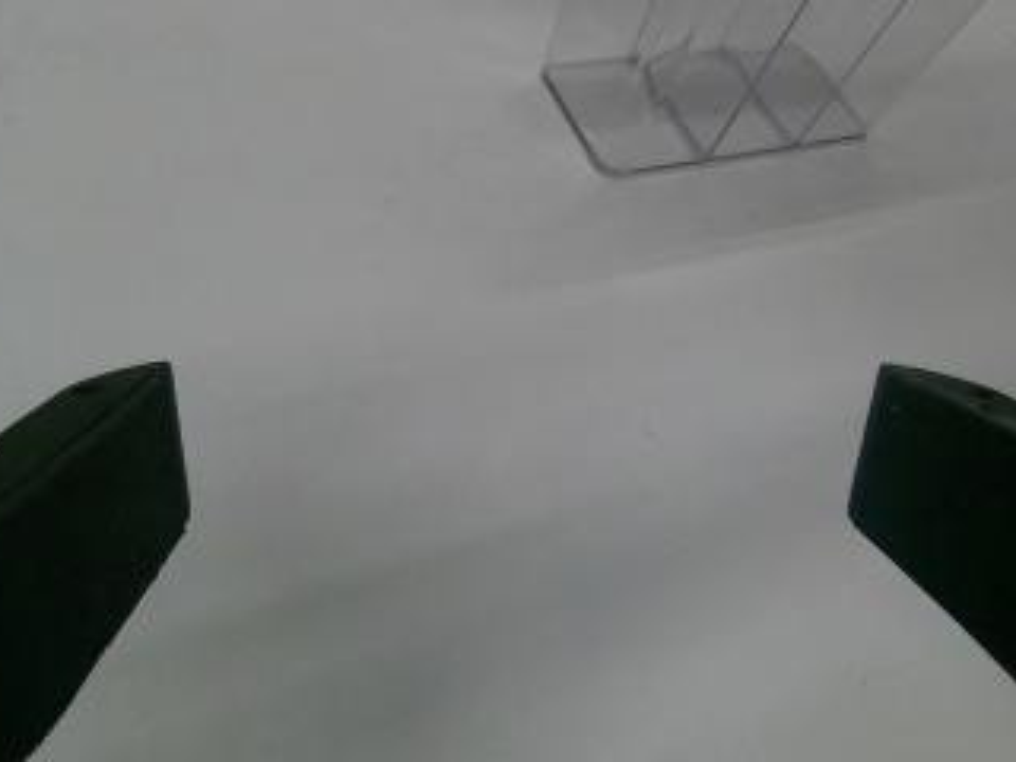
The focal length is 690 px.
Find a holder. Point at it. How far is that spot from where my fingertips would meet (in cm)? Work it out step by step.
Where the fingertips would meet: pixel (534, 393), depth: about 11.2 cm
Holder: pixel (690, 80), depth: about 21.1 cm
Forward = object depth - fingertip depth = 21.1 - 11.2 = 9.9 cm
Right of the fingertips: about 5.7 cm
Down from the fingertips: about -9.4 cm
Distance = sqrt(forward^2 + right^2 + down^2) = sqrt(9.9^2 + 5.7^2 + (-9.4)^2) = 14.8 cm
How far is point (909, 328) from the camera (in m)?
0.23
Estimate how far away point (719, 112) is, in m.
0.23
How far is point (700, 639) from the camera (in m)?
0.17
